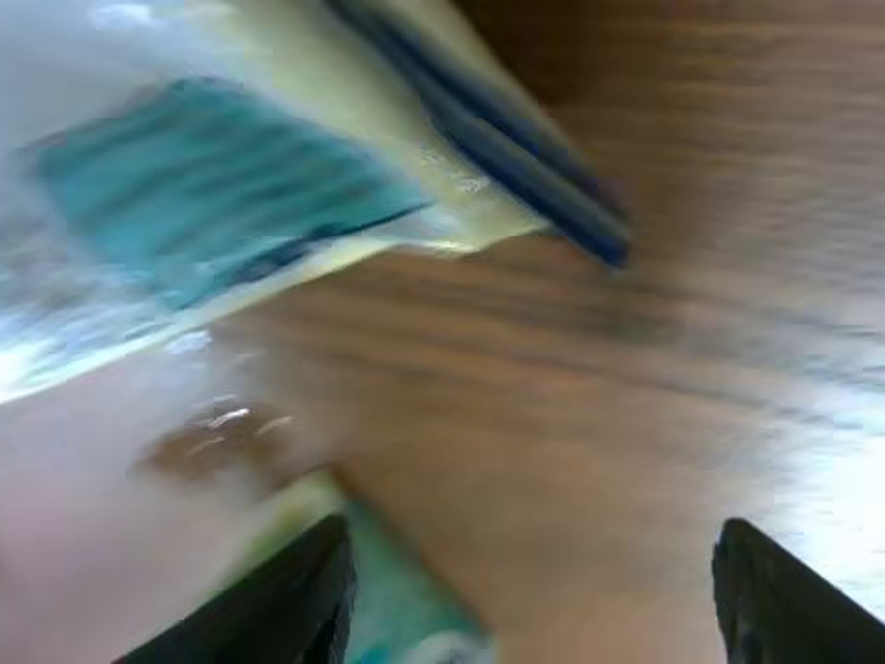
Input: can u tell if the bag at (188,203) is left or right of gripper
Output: Left.
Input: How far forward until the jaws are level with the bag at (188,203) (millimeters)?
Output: 19 millimeters.
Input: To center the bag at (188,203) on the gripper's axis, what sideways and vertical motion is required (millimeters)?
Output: 53 millimeters left and 51 millimeters up.
